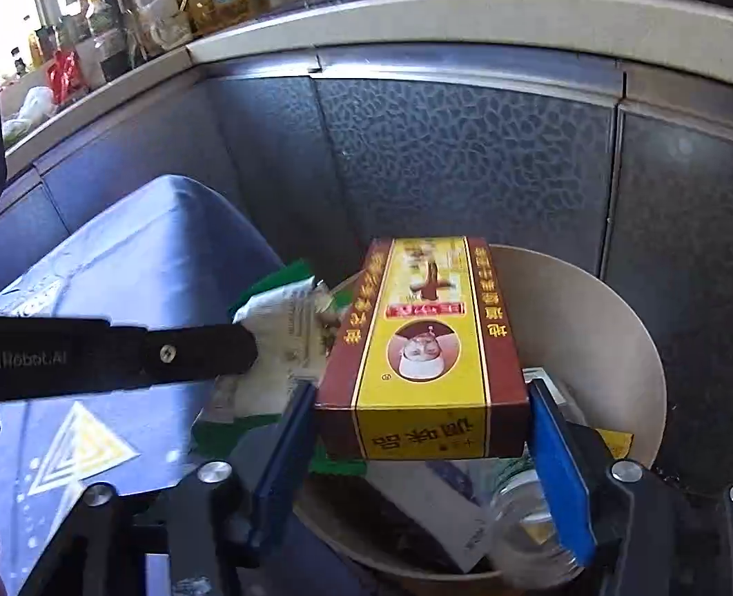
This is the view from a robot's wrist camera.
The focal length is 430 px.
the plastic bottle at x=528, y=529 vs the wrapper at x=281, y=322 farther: the wrapper
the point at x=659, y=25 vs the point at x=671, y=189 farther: the point at x=671, y=189
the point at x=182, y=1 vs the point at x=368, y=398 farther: the point at x=182, y=1
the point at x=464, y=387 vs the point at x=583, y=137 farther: the point at x=583, y=137
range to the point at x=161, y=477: 0.156 metres
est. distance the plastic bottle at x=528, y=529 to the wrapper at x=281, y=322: 0.117 metres
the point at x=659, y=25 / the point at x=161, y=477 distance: 0.357 metres
